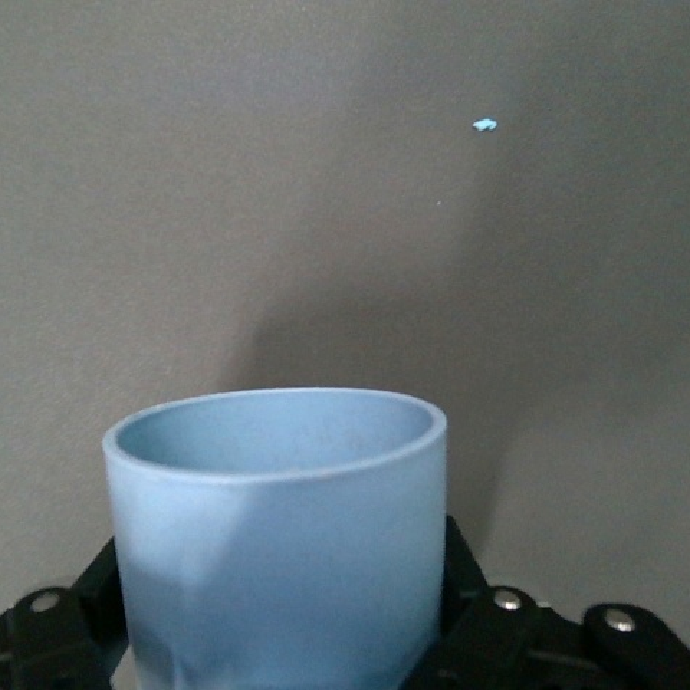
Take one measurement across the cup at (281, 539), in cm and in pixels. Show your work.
Actual size ≈ 6.6 cm
Opposite edges: (115, 539), (443, 539)
Apparent size = 443 - 115 = 328 px
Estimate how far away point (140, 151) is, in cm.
18.1
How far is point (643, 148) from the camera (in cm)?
18.4
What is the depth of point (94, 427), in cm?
19.6
